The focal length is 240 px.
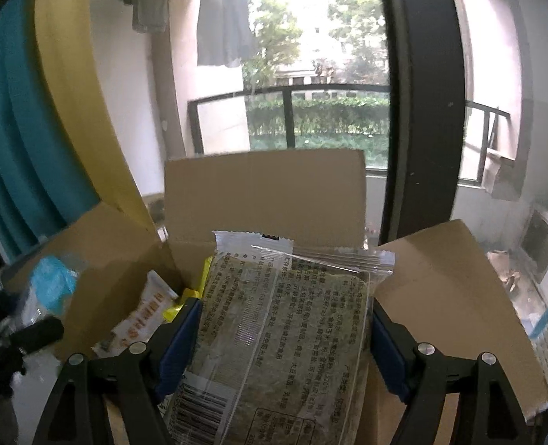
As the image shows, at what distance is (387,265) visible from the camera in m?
0.123

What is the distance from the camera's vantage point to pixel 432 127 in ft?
0.564

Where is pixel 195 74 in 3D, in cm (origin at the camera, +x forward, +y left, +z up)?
(143.4, 57.1, 108.3)

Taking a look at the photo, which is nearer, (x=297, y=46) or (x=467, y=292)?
(x=467, y=292)

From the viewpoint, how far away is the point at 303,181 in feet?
0.857

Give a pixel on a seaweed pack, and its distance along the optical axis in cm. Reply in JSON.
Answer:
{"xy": [281, 350], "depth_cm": 9.2}

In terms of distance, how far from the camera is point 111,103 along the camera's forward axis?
1129 mm

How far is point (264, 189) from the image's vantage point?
0.897ft

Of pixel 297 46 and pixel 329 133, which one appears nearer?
pixel 297 46

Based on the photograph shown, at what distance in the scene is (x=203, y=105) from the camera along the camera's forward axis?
5.257 ft

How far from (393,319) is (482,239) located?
1.992 meters

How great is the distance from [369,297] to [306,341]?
1.43 inches

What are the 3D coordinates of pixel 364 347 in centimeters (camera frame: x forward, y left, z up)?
(8.9, -3.9, -5.4)

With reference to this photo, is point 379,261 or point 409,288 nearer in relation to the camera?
point 379,261

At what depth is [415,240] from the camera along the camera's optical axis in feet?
0.688

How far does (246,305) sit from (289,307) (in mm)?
20

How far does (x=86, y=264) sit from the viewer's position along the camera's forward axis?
21.5 centimetres

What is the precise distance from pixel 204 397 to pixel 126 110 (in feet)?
5.673
